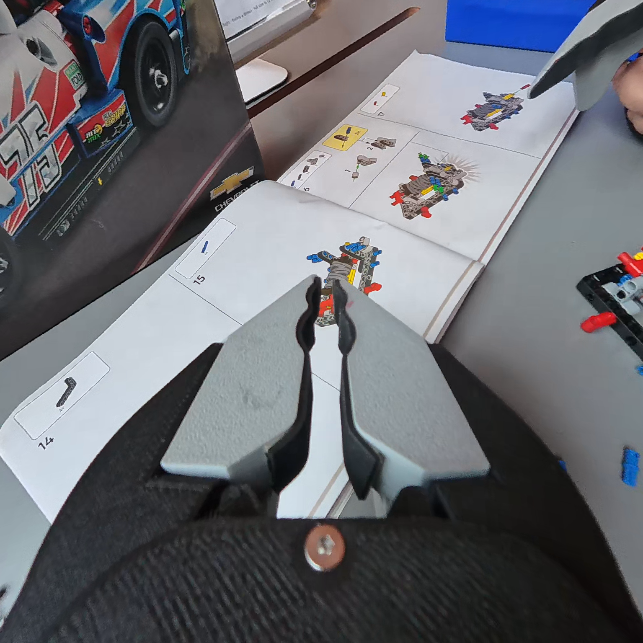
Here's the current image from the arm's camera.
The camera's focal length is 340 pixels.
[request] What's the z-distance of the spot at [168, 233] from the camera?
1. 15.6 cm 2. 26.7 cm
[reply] 2
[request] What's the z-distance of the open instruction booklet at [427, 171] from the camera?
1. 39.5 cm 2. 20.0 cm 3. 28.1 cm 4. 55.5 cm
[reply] 3
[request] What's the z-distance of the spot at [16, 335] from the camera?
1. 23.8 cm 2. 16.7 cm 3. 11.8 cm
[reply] 1
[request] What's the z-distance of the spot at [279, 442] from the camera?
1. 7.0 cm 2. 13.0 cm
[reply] 1
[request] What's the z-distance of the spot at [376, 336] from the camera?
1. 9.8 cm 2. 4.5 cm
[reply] 1
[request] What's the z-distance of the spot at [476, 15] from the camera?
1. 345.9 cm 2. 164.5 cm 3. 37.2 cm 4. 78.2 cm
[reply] 3
